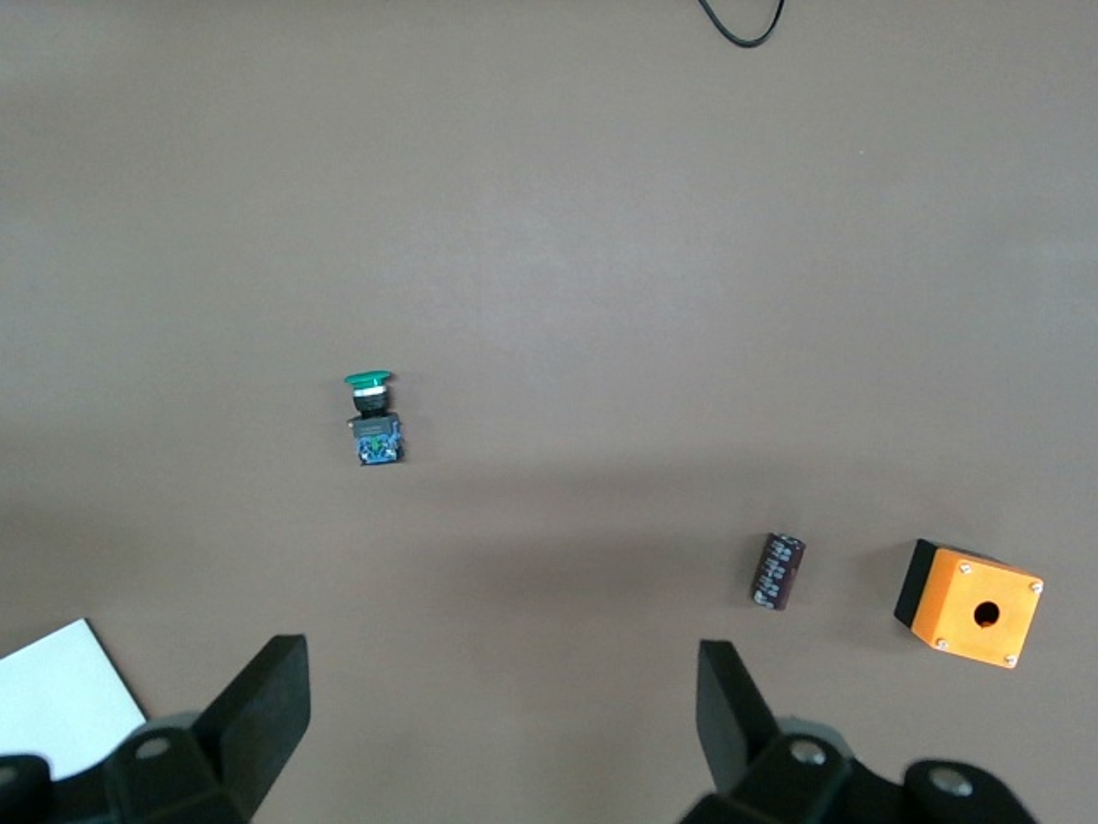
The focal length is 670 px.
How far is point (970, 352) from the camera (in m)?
0.575
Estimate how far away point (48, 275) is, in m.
0.586
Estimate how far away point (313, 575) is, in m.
0.607
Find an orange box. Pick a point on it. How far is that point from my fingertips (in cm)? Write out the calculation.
Where the fingertips would meet: at (509, 656), depth ≈ 16.4 cm
Orange box: at (970, 605), depth ≈ 53.2 cm
Forward = object depth − fingertip depth = 53.2 − 16.4 = 36.8 cm
Right of the fingertips ≈ 34.8 cm
Down from the fingertips ≈ 9.4 cm
Distance = √(forward² + right² + down²) = √(36.8² + 34.8² + 9.4²) = 51.5 cm
